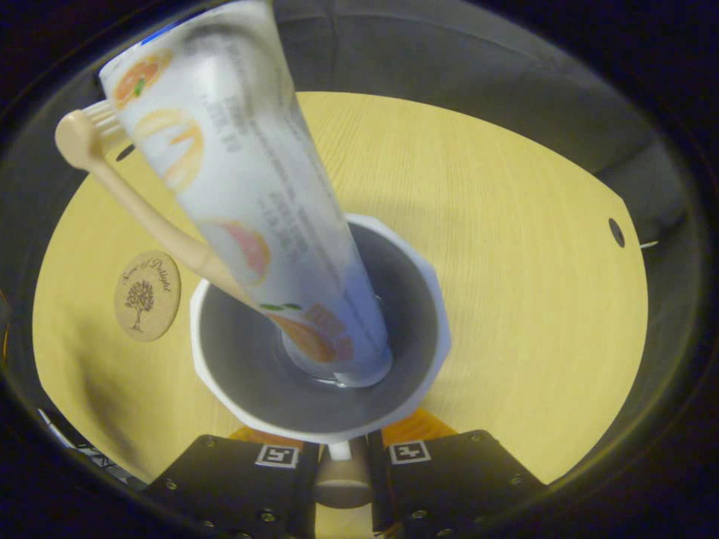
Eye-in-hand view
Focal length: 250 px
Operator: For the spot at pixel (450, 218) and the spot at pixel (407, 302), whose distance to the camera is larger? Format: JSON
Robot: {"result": "spot at pixel (450, 218)"}
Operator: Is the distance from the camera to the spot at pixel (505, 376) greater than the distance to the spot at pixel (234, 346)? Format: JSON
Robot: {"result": true}
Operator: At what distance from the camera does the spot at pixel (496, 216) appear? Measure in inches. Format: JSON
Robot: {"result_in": 7.9}
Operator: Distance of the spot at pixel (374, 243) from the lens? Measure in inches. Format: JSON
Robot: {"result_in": 3.1}
